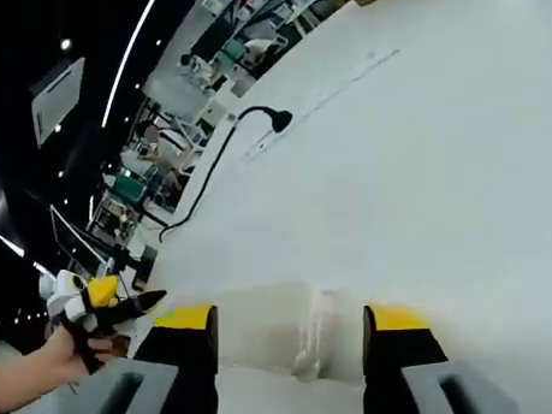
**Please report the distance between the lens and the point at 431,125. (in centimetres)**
about 15.7 cm

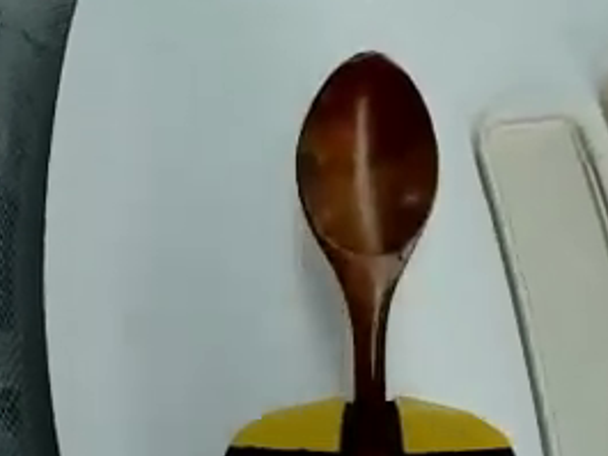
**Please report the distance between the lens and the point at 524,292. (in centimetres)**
about 17.9 cm

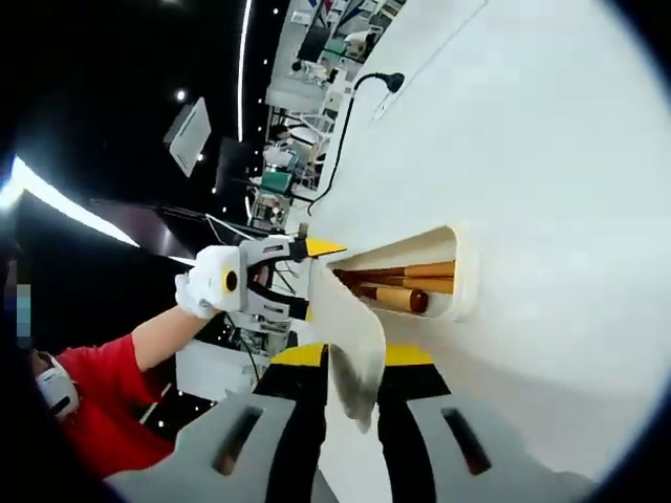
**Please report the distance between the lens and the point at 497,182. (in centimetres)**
about 10.9 cm

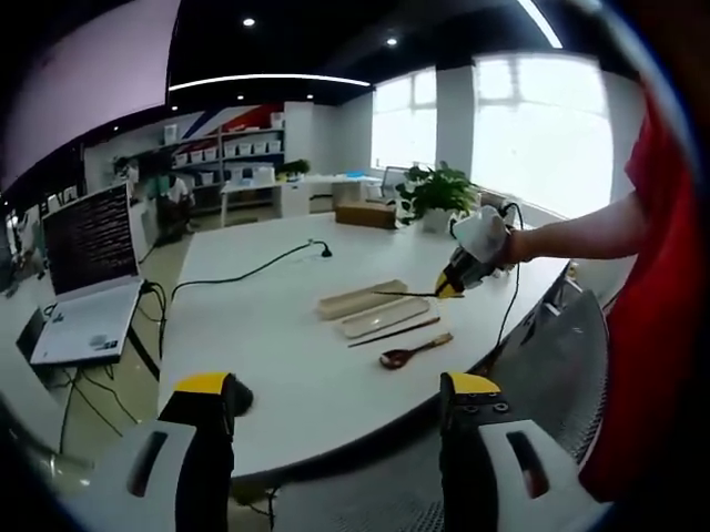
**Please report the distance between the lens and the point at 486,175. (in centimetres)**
about 249.4 cm

